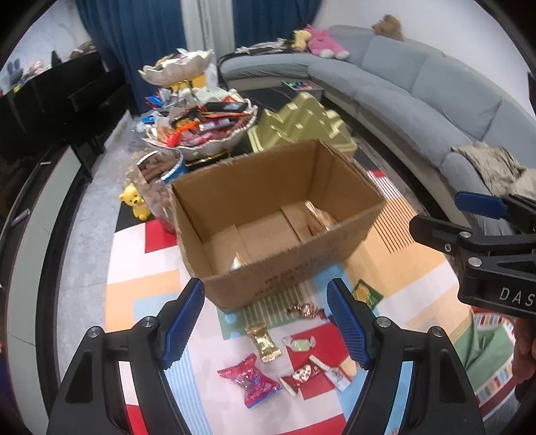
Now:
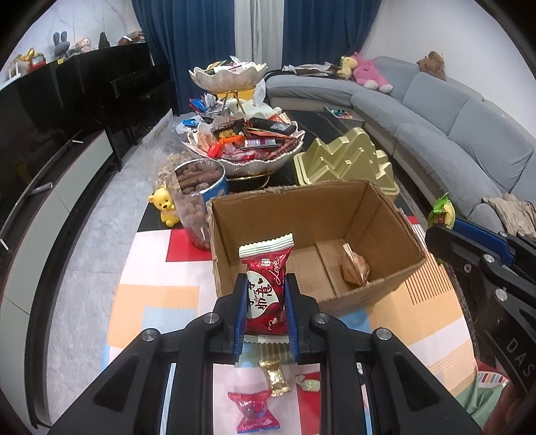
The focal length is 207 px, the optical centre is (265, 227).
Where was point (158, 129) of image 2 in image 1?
[118, 132]
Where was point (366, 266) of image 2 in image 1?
[332, 220]
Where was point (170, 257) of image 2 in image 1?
[148, 248]
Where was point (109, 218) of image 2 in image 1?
[89, 230]
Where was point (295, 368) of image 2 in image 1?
[282, 330]
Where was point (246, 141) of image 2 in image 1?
[201, 125]
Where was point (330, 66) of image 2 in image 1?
[284, 41]
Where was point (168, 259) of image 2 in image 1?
[146, 251]
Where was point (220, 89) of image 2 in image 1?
[170, 81]
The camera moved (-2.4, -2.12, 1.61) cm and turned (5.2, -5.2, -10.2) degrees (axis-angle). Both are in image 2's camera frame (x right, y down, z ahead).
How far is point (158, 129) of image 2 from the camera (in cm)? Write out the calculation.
Same point in image 1: (118, 132)
Lens distortion: too large to triangulate
Depth ≈ 39.4 cm
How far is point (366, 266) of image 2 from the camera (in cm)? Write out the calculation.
Same point in image 1: (332, 220)
Lens distortion: too large to triangulate
Depth ≈ 29.4 cm
